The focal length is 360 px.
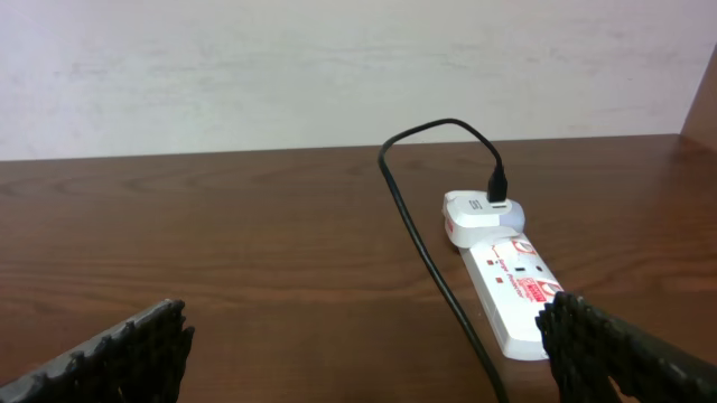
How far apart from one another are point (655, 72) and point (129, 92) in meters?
0.83

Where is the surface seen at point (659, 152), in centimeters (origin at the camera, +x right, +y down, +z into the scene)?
(45.8, -7.1, 54.2)

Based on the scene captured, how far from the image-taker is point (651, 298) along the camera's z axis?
30.6cm

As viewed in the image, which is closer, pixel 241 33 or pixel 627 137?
pixel 241 33

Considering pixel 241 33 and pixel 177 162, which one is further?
pixel 177 162

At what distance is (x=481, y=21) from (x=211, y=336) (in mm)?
530

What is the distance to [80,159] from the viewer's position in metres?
0.63

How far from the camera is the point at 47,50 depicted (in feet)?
1.75

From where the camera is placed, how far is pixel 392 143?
1.938ft

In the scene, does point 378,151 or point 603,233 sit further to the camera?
point 378,151

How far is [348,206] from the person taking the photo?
450 mm

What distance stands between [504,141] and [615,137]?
18.4 centimetres

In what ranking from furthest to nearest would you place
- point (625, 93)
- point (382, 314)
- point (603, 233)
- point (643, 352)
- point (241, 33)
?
point (625, 93), point (241, 33), point (603, 233), point (382, 314), point (643, 352)

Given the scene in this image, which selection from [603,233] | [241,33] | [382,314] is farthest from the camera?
[241,33]

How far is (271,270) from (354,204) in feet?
0.47

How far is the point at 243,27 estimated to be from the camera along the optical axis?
0.52m

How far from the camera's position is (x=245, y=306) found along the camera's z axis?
0.32 metres

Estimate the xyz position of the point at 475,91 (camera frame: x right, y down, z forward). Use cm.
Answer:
(19.2, -17.3, 57.7)

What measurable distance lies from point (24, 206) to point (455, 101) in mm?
644

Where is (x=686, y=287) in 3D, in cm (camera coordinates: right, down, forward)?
(29.1, 7.7, 31.6)

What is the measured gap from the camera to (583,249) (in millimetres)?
363

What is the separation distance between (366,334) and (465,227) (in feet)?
0.44

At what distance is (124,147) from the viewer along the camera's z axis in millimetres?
613
